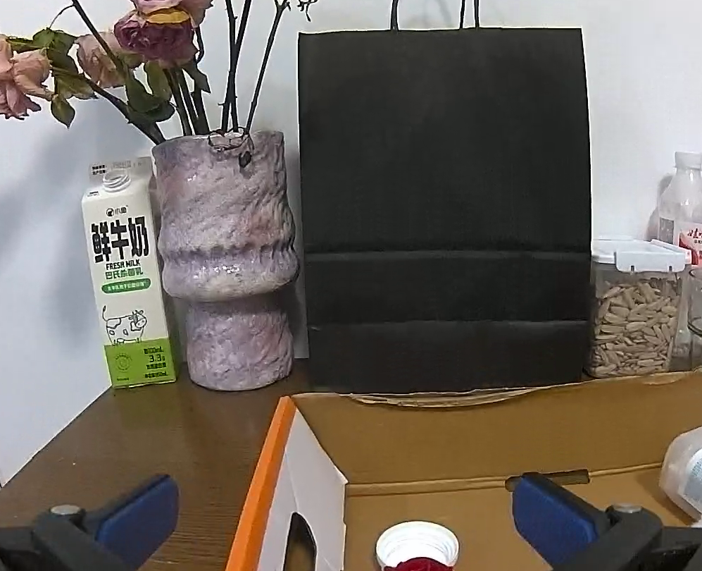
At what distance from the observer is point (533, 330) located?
448 mm

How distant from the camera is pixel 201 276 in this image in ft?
1.476

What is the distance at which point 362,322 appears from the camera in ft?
1.515

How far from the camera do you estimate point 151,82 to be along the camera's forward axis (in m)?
0.423

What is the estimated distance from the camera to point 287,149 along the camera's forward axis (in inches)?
21.01

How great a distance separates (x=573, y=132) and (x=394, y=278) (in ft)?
0.665

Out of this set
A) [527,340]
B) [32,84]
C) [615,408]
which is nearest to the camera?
[615,408]

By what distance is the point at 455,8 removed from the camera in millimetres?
501

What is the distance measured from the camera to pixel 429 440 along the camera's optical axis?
1.005 ft

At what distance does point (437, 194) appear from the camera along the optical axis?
17.34 inches

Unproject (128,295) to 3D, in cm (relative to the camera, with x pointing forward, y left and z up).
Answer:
(49.3, 22.2, -0.6)

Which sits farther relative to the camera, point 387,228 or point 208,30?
point 208,30

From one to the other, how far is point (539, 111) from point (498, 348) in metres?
0.212

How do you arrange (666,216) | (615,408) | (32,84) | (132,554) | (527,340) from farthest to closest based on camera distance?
(666,216), (527,340), (32,84), (615,408), (132,554)

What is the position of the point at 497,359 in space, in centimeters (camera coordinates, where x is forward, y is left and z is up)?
(45.5, -13.1, -6.4)

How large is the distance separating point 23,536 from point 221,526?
23.1 centimetres

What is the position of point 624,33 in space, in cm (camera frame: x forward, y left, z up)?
(48.5, -30.3, 29.2)

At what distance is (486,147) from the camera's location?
427 millimetres

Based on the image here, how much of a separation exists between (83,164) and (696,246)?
70.1 cm

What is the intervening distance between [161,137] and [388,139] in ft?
0.674

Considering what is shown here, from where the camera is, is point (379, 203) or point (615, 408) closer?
point (615, 408)

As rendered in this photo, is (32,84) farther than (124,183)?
No

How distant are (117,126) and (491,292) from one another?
1.491 ft
